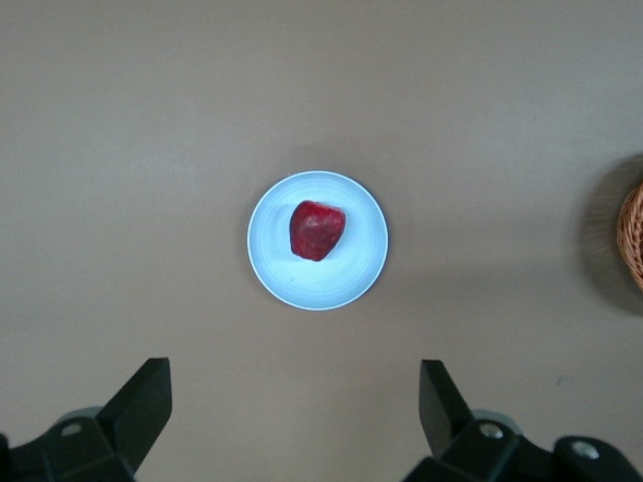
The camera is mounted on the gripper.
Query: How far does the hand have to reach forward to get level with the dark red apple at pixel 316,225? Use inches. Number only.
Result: 15.4
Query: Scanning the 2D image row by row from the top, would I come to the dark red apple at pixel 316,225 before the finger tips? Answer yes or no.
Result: Yes
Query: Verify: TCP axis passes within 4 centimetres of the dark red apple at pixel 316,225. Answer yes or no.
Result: Yes
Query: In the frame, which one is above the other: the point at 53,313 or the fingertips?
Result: The point at 53,313
